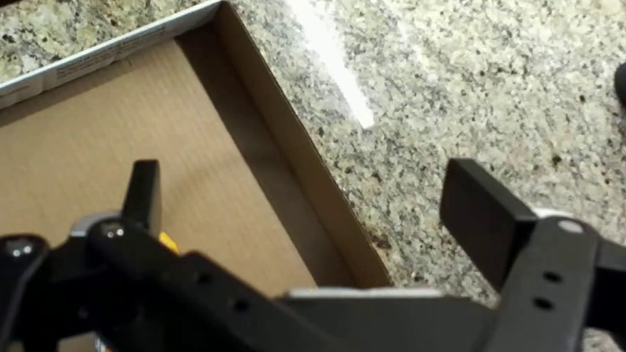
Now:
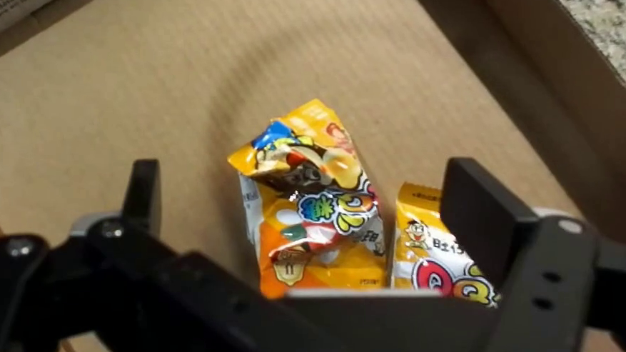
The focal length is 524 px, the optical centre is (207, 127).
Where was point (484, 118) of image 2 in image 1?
[284, 256]
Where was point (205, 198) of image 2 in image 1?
hidden
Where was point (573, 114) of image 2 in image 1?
[344, 258]
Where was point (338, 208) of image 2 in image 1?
hidden
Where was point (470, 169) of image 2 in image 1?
on the gripper
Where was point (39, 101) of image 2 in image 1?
out of view
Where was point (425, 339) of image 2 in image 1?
on the gripper
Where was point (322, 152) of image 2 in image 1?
hidden
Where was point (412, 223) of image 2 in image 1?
hidden
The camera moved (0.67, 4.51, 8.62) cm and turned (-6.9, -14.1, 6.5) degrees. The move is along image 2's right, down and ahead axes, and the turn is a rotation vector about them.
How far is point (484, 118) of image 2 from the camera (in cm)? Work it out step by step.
In image 1: (284, 256)
Lens distortion: small
With the camera's turn undone = (284, 256) rotated by (6.9, 14.1, -6.5) degrees = (432, 180)
Parallax in y = 180 - 118 = 62 px
Pixels from centre = 180 - 127 = 53 px
Depth = (focal length · move down - pixels from centre · move ahead) / parallax = (524 · 4.51 - 53 · 8.62) / 62 = (2363.24 - 456.86) / 62 = 1906.38 / 62 = 30.7 cm
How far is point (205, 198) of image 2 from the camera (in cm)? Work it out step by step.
In image 1: hidden, so can't triangulate
Depth ≈ 29.5 cm
